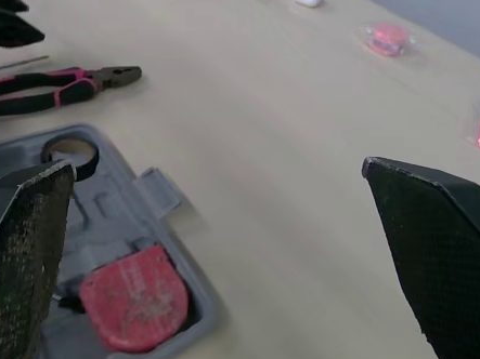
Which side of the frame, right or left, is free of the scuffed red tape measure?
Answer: right
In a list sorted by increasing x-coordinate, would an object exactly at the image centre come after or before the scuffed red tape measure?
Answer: after
